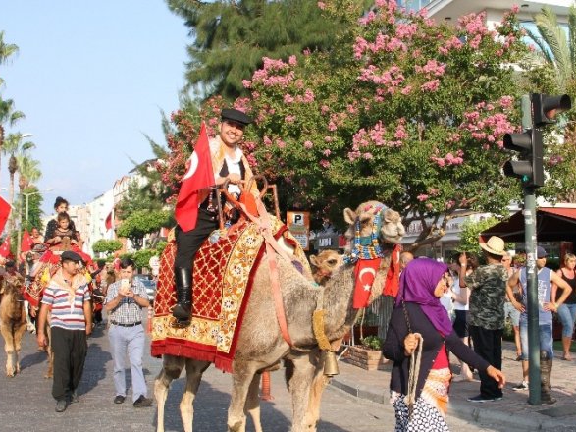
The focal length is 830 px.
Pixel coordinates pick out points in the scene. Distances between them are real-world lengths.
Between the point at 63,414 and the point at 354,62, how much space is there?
42.2 feet

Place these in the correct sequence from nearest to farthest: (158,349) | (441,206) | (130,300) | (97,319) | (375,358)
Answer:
(158,349), (130,300), (375,358), (441,206), (97,319)

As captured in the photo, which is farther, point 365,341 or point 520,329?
point 365,341

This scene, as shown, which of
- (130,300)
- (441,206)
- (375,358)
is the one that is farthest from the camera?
(441,206)

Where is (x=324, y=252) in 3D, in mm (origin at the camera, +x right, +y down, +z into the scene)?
(296, 300, 6771)

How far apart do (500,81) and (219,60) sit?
12282 mm

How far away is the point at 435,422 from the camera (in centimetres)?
632

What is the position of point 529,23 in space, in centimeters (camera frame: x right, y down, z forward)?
(1021, -816, 3472)

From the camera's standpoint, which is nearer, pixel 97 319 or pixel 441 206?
pixel 441 206

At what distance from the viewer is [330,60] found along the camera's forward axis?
2452 centimetres

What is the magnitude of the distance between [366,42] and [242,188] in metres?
12.8

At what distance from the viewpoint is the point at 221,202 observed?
7.64m

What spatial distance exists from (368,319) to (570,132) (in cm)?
1615

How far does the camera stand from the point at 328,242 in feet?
130

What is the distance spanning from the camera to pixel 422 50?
63.5 ft

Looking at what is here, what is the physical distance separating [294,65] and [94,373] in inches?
438

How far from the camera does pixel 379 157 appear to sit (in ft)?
59.0

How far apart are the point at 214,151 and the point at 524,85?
56.3ft

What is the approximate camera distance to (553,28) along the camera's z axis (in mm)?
28602

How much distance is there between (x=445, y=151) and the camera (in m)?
18.4

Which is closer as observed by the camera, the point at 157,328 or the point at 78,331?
the point at 157,328

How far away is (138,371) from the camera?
35.7ft

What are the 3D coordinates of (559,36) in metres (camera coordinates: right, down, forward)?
(9.53, -6.29, 28.75)
